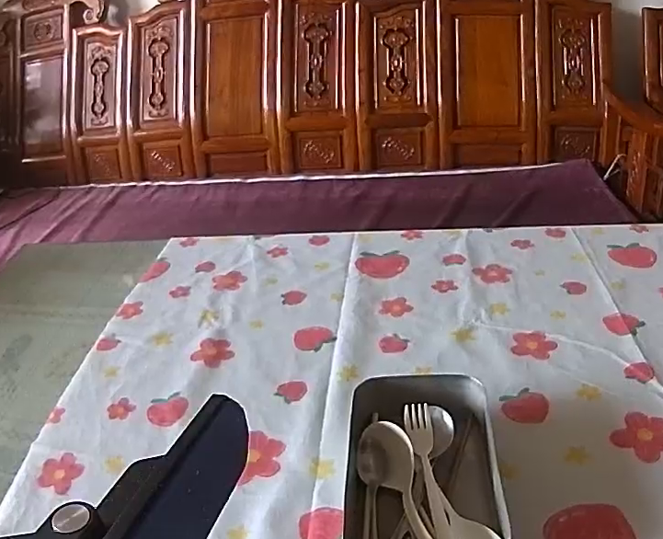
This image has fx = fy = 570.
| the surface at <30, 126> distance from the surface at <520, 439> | 1.807 m. |
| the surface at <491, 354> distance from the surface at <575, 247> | 0.301 m. |
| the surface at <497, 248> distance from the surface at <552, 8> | 0.886 m. |
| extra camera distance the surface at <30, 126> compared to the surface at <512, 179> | 0.328 m. |
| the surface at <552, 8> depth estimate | 1.320 m. |
